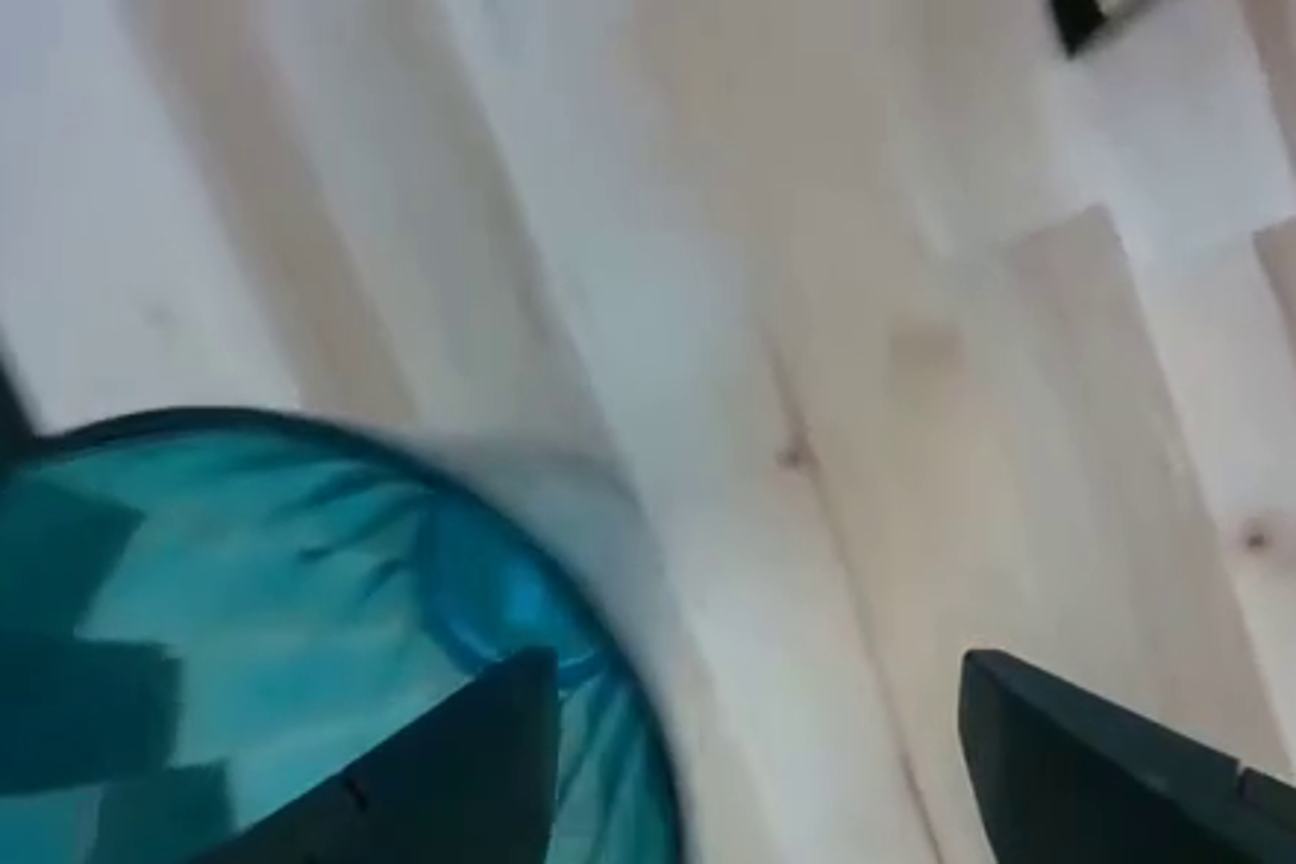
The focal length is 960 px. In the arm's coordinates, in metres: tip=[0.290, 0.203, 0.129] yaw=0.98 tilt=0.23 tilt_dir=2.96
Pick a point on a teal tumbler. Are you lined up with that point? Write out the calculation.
Teal tumbler: at (201, 733)
Spot straight below the gripper: (788, 520)
Offset right in the picture ≈ -0.156 m
Offset up in the picture ≈ -0.059 m
Picture right, in the arm's axes = (cos(yaw), sin(yaw)) = (cos(0.98), sin(0.98)) = (0.557, 0.830)
Picture up, in the arm's axes = (-sin(yaw), cos(yaw)) = (-0.830, 0.557)
Move = offset right × picture right + offset up × picture up = -0.156 × (0.557, 0.830) + (-0.059) × (-0.830, 0.557) = (-0.038, -0.162) m
Target = tip + move = (0.290, 0.203) + (-0.038, -0.162) = (0.252, 0.041) m
Length of the move = √((-0.038)² + (-0.162)²) = 0.166 m
Lined up (within 0.02 m)? 0.166 ≥ 0.02, so no
